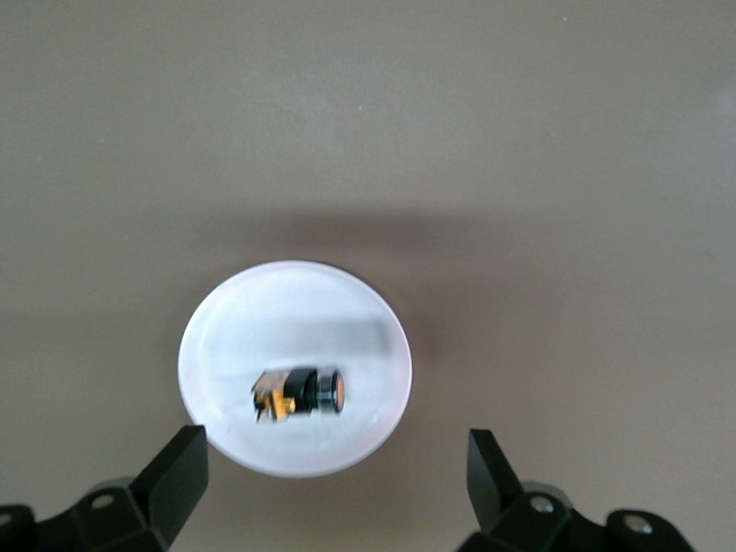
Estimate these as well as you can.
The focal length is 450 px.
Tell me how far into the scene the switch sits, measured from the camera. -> 33.8 centimeters
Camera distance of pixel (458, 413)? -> 38.8 centimeters
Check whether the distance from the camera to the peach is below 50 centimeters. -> peach not found
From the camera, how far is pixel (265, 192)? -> 34.0 centimeters
